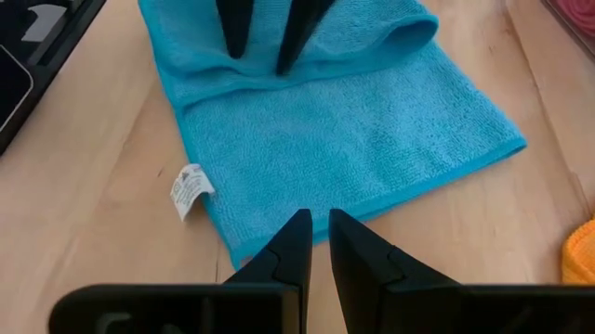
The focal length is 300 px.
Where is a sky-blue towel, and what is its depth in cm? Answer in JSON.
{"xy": [344, 139], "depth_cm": 18.5}
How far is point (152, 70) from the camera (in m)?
0.196
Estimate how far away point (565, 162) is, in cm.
20.1
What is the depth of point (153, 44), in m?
0.177
